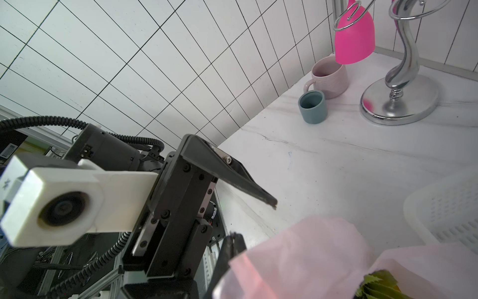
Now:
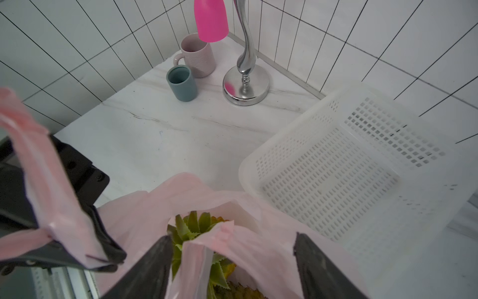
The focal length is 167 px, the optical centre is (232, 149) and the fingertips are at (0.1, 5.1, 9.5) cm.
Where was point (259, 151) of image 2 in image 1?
[436, 187]
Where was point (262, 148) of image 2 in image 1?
[442, 184]
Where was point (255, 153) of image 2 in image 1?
[430, 189]
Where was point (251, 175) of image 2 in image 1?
[421, 215]
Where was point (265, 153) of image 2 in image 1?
[448, 189]
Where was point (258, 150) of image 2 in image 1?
[435, 185]
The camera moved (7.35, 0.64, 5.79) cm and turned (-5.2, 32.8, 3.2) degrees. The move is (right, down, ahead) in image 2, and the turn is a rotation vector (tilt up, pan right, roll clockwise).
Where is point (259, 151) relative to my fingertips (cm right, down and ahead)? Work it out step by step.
Same point in image 1: (436, 187)
Lens distortion: small
Corrected for the turn = (436, 187) rotated by (5.2, -32.8, -3.2) degrees = (286, 156)
Disparity in x = 286 - 259 = 27 px
Pixels from centre = 286 - 232 = 54 px
Depth = (focal length * move right - pixels from centre * move ahead) / disparity = (167 * 7.35 - 54 * 5.79) / 27 = (1227.45 - 312.66) / 27 = 914.79 / 27 = 33.9 cm
Right of the camera = (x - centre x) * depth / focal length = (259 - 232) * 33.9 / 167 = 5.5 cm
Down from the camera = (y - centre y) * depth / focal length = (151 - 149) * 33.9 / 167 = 0.4 cm
From the fingertips = (right, down, depth) - fingertips = (5.5, 0.4, 33.9) - (0.1, 5.1, 9.5) = (5.4, -4.7, 24.4) cm
If I closed now, would that point be between the fingertips? no
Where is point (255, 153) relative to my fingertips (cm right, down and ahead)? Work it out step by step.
Same point in image 1: (430, 189)
Lens distortion: small
Corrected for the turn = (430, 189) rotated by (5.2, -32.8, -3.2) degrees = (283, 157)
Disparity in x = 283 - 255 = 28 px
Pixels from centre = 283 - 232 = 51 px
Depth = (focal length * move right - pixels from centre * move ahead) / disparity = (167 * 7.35 - 51 * 5.79) / 28 = (1227.45 - 295.29) / 28 = 932.16 / 28 = 33.3 cm
Right of the camera: about 4.8 cm
Down from the camera: about 0.8 cm
From the fingertips = (right, down, depth) - fingertips = (4.8, 0.8, 33.3) - (0.1, 5.1, 9.5) = (4.7, -4.3, 23.8) cm
If I closed now, would that point be between the fingertips? no
